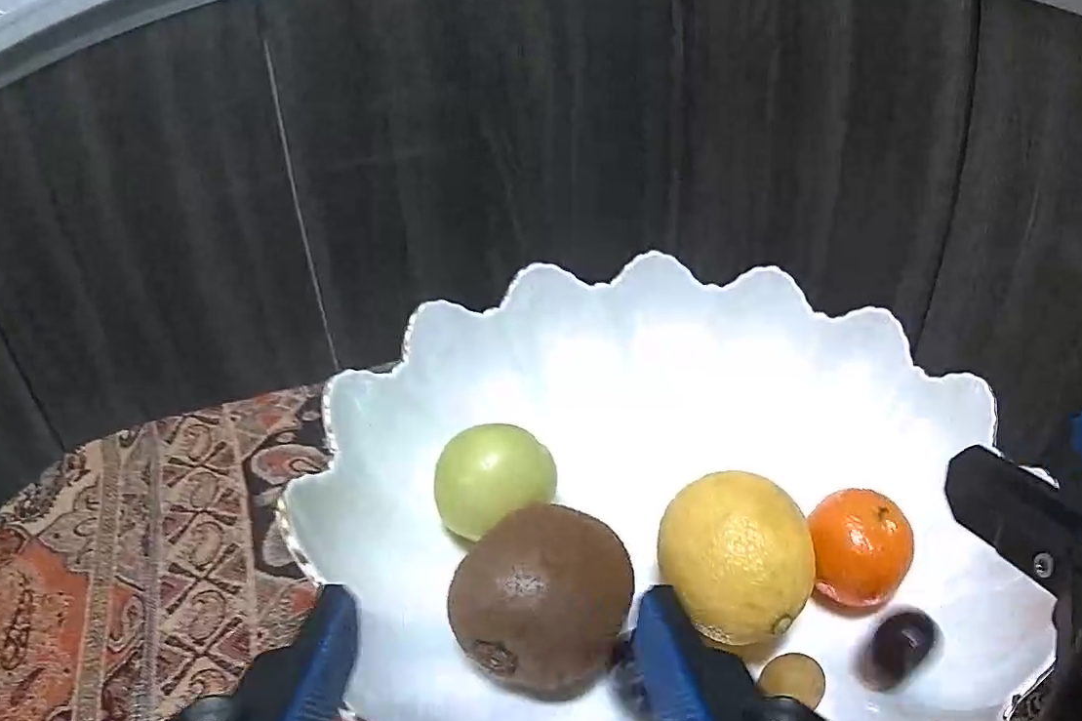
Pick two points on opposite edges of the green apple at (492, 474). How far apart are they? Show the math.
Actual span ≈ 4.6 cm
Edge pixels: (436, 505), (545, 446)
Apparent span = sqrt((545 - 436)^2 + (505 - 446)^2) = 124 px
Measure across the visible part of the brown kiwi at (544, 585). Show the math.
Actual span ≈ 6.0 cm
Edge pixels: (508, 689), (571, 509)
Apparent span = sqrt((571 - 508)^2 + (689 - 509)^2) = 191 px
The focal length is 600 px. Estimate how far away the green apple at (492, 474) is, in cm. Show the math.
Distance = focal length * actual span / apparent span = 600 * 4.6 / 124 = 22.3 cm
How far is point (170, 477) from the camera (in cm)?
29.1
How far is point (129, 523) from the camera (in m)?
0.269
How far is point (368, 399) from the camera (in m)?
0.237
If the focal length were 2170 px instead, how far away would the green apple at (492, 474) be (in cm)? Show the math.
Distance = focal length * actual span / apparent span = 2170 * 4.6 / 124 = 80.5 cm
